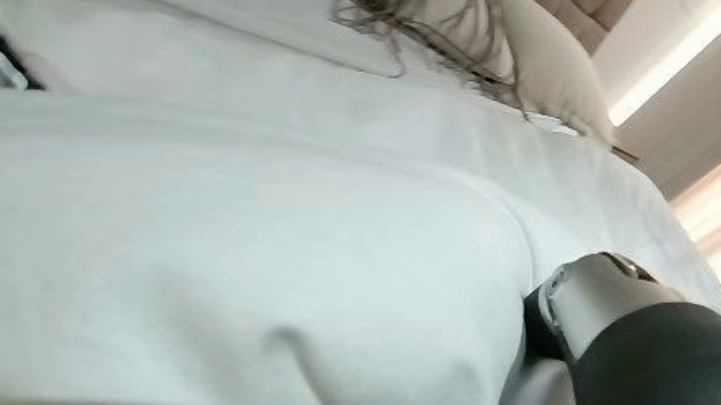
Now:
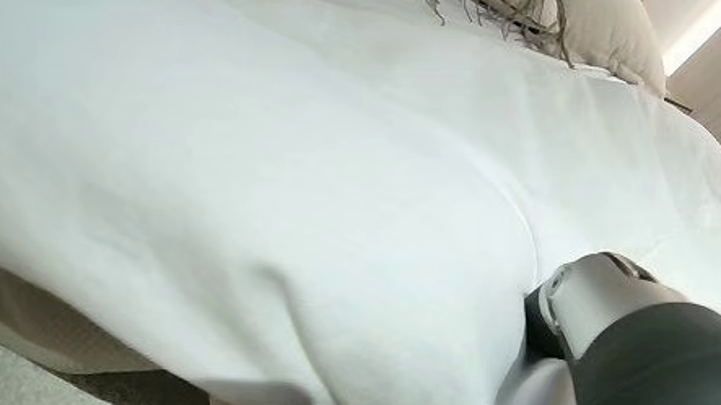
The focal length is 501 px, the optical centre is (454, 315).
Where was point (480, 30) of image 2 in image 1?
[440, 78]
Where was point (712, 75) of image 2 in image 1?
[657, 127]
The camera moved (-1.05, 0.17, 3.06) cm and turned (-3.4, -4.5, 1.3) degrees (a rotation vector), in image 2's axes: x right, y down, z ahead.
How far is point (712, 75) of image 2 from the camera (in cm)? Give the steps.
Match in image 1: (657, 127)
Lens distortion: small
With the camera's turn undone = (657, 127) rotated by (3.4, 4.5, -1.3) degrees = (705, 79)
Shift in x = 705 - 712 = -7 px, too small to triangulate
Depth by eye ~ 268.5 cm
